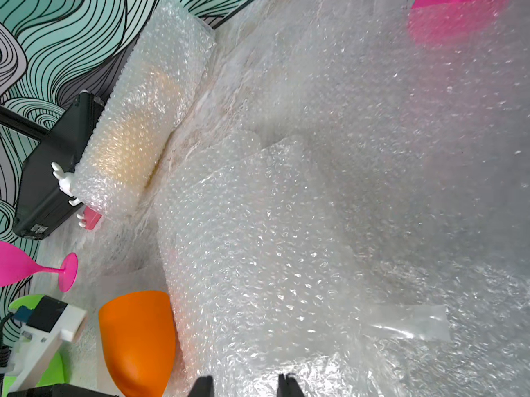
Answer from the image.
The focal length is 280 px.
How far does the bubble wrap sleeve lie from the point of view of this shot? roughly 16.7 inches
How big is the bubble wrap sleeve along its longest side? roughly 11.9 inches
